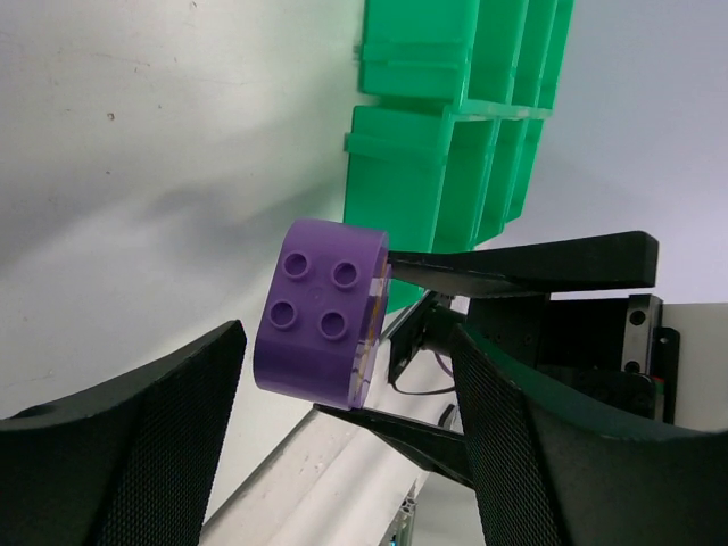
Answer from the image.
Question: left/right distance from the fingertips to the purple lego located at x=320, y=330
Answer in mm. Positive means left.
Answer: 6

